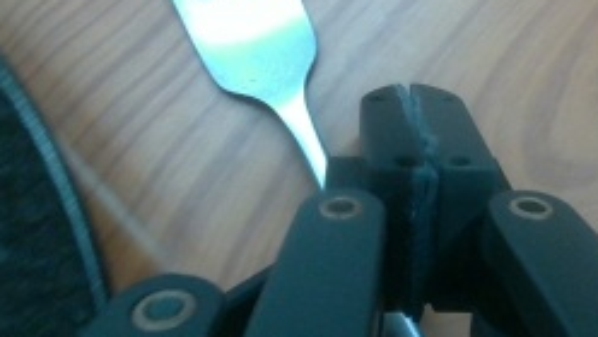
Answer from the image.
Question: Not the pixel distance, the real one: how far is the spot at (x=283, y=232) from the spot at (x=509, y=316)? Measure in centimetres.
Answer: roughly 4.8 centimetres

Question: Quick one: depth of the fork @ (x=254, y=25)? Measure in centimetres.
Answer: Its depth is about 11.1 centimetres.

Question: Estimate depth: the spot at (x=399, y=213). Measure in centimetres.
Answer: Close to 8.3 centimetres.

